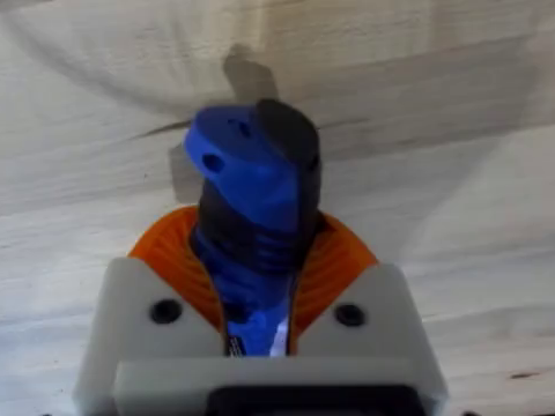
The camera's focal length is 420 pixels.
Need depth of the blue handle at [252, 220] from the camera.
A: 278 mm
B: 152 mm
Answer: B
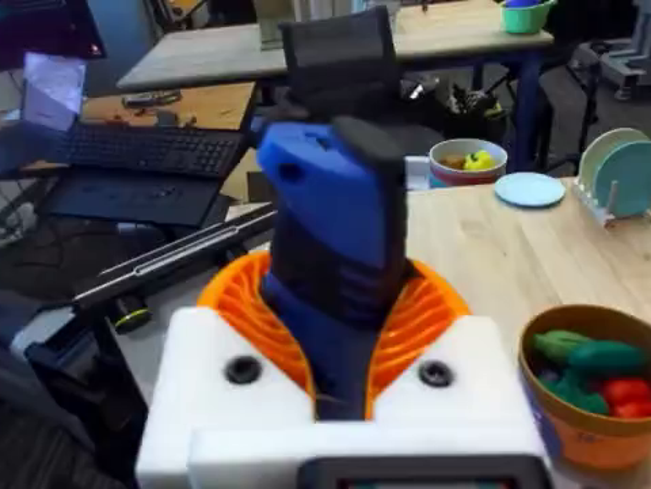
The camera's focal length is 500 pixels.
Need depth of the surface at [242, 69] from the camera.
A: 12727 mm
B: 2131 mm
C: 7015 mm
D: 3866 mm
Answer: B
